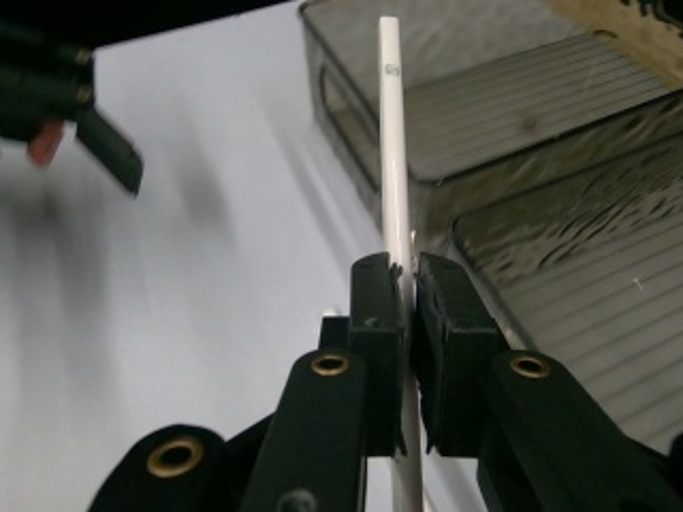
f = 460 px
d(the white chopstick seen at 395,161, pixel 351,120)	0.150 m
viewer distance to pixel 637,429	0.197 m
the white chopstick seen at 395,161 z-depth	0.110 m
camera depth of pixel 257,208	0.288 m
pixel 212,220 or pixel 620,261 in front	pixel 620,261
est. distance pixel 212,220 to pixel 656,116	0.242 m
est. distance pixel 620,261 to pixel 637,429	0.090 m
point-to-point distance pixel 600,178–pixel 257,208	0.192 m
